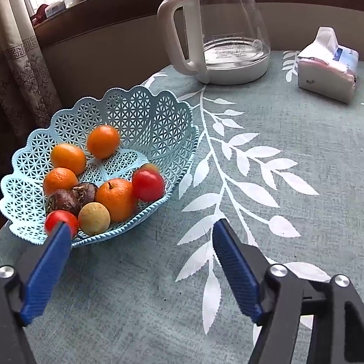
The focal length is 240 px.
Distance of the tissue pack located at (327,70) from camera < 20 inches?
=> yes
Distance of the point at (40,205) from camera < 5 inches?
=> no
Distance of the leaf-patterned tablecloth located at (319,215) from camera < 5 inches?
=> no
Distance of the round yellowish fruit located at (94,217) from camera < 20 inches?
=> yes
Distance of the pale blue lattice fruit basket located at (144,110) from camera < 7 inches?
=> no
